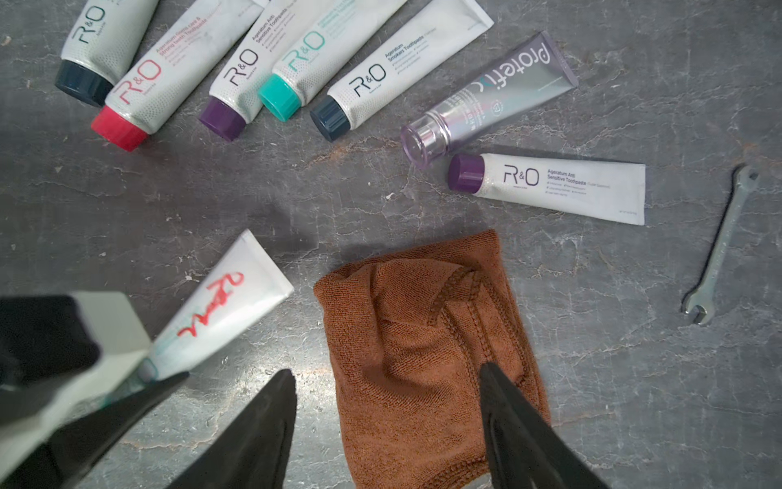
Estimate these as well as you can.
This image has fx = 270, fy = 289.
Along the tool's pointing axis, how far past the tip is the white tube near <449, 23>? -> approximately 0.222 metres
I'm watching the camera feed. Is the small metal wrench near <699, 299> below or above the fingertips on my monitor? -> above
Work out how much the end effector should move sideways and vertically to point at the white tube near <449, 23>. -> 0.052 metres to the right / 0.137 metres up
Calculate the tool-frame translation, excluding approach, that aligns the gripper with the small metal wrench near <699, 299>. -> 0.271 metres to the right / 0.062 metres down
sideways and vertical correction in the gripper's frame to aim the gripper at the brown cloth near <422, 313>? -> 0.022 metres to the right / 0.031 metres down
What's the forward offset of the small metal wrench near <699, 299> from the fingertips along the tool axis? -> approximately 0.130 metres
